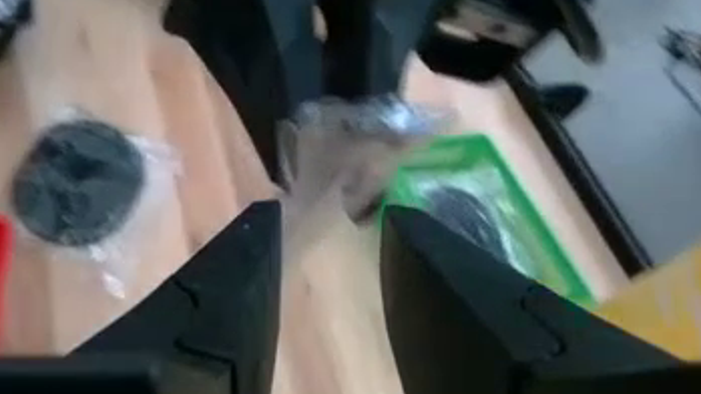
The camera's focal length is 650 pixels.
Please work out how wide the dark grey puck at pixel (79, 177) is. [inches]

~2.9 in

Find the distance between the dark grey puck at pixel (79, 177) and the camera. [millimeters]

~415 mm

